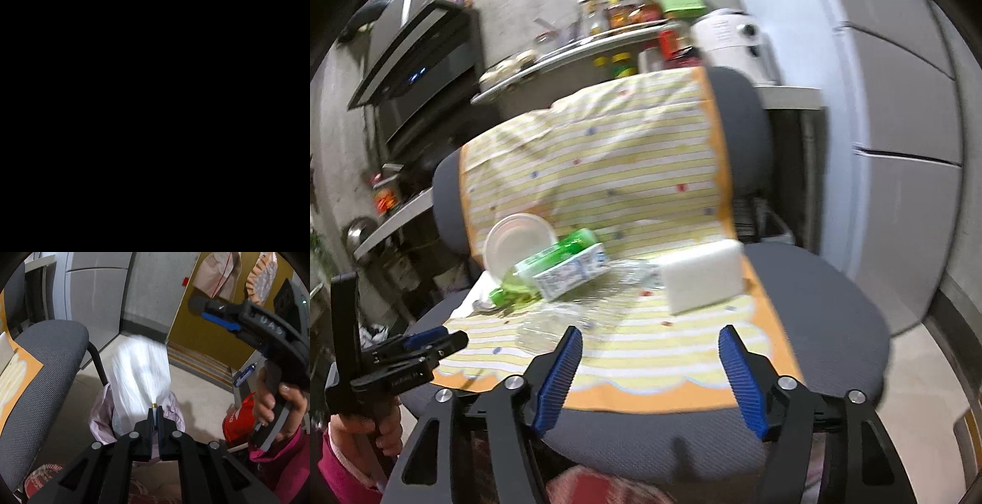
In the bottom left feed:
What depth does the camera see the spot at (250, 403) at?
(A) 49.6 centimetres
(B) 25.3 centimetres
A
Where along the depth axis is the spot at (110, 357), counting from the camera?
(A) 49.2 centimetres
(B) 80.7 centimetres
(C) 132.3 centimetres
B
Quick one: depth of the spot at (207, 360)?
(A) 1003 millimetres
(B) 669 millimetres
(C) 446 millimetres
A
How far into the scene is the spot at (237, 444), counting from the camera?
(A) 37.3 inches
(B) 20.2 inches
B
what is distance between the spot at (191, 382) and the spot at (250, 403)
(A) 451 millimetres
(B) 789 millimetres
A
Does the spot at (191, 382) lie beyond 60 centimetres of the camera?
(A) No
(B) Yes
B
